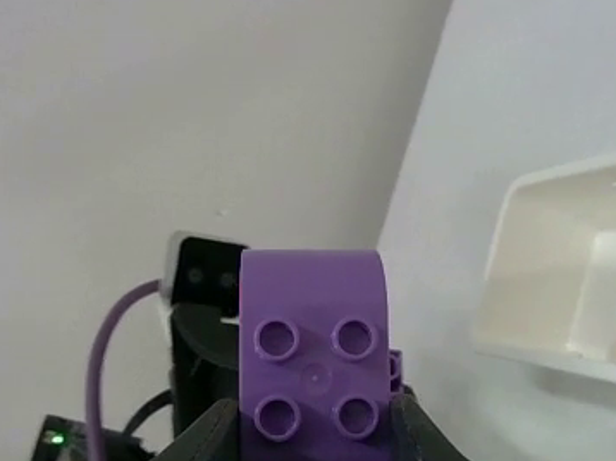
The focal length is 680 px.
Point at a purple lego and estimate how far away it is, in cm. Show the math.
Pixel: (314, 308)
Endpoints: (240, 387), (389, 387)
Size in pixels = 389 - 240 = 149 px
True size ≈ 3.1 cm
Distance from the camera = focal length × true size / size in pixels = 680 × 3.1 / 149 = 14.1 cm
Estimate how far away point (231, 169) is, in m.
0.75
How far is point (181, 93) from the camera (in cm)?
72.3
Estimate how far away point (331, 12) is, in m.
0.76
